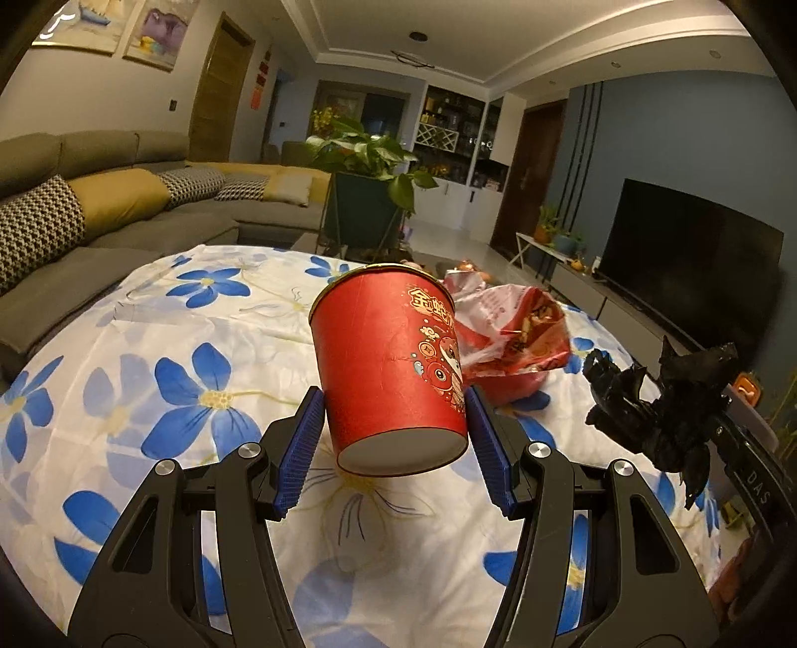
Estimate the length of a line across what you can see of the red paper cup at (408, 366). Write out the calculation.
Actual size ≈ 5.6 cm
Edges: (320, 382), (459, 357)
Size in the image = √((459 - 320)² + (382 - 357)²) = 141 px
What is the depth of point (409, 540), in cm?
13.2
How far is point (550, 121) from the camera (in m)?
2.96
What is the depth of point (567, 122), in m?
2.58
